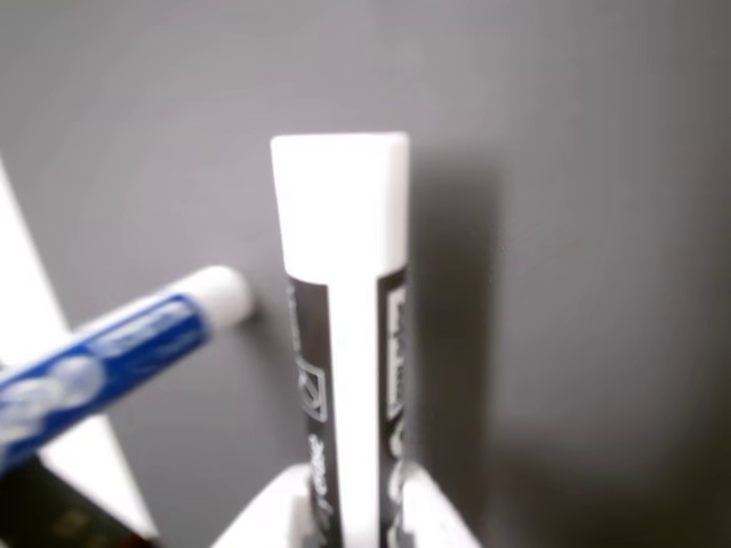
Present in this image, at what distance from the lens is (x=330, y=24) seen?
78 millimetres

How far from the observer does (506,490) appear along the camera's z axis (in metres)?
0.106

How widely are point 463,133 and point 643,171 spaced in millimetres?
30

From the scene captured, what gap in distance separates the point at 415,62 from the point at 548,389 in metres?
0.073

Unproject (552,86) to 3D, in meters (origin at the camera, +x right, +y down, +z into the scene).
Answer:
(0.031, -0.031, 0.064)

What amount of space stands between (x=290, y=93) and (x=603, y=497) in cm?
11.7

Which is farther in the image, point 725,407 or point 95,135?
point 95,135

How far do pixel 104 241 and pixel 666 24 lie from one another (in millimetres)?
179

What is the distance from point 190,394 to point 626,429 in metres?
0.162

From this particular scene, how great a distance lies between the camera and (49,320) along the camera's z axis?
0.224 m

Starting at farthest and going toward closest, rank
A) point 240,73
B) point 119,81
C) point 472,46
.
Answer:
1. point 119,81
2. point 240,73
3. point 472,46

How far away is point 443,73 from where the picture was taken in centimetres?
7.1

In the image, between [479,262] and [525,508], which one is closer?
[479,262]

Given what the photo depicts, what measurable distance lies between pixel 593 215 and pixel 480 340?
3.6 centimetres

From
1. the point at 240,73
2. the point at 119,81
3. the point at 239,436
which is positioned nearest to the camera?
the point at 240,73

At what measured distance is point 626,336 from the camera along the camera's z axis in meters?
0.075

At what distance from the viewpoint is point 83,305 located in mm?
192

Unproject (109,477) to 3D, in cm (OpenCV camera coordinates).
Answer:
(-17.9, 13.9, 27.8)

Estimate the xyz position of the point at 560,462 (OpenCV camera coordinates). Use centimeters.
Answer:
(4.7, 4.3, 9.4)

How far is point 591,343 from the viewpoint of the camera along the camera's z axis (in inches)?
3.11

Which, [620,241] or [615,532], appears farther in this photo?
[615,532]

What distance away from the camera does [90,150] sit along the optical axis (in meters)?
0.135

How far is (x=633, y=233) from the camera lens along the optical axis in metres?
0.068
